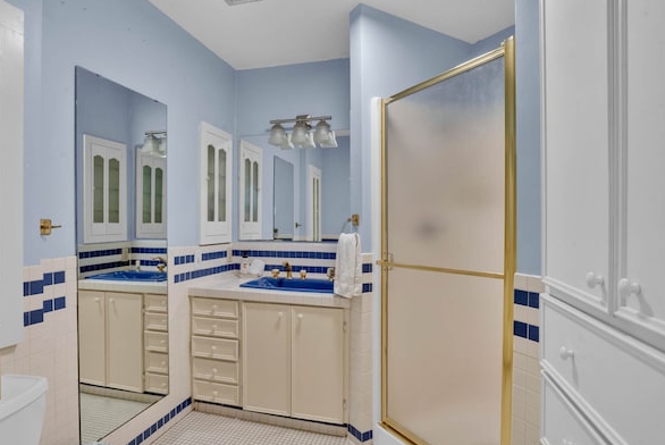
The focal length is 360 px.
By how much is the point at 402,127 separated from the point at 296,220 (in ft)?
4.06

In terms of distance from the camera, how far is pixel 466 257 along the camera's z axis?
5.54 feet

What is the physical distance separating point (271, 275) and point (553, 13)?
7.86 ft

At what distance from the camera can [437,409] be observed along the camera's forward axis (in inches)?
72.5

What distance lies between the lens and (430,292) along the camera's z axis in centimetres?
188

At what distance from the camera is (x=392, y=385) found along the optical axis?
212cm

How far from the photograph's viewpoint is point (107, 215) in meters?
1.87

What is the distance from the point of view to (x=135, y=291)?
2.12m

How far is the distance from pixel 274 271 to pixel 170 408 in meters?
1.13

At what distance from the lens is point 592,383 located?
0.80 metres

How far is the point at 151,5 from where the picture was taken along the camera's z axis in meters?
2.19

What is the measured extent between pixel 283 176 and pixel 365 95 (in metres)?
1.10

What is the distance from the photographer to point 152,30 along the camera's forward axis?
2.20m

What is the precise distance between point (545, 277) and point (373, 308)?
4.03 feet

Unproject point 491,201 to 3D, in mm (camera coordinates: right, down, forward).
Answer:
(679, -89, 1578)

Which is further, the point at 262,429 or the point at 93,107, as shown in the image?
the point at 262,429

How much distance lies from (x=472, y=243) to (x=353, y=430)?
1390mm

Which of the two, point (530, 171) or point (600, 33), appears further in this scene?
point (530, 171)

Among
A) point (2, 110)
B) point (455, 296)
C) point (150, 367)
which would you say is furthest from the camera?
point (150, 367)

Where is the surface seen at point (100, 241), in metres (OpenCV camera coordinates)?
(-1.19, 0.10, 1.83)

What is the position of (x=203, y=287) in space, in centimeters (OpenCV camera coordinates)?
(-90, 46, 251)

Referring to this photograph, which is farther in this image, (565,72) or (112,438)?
(112,438)

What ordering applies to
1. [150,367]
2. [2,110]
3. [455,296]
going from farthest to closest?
1. [150,367]
2. [455,296]
3. [2,110]
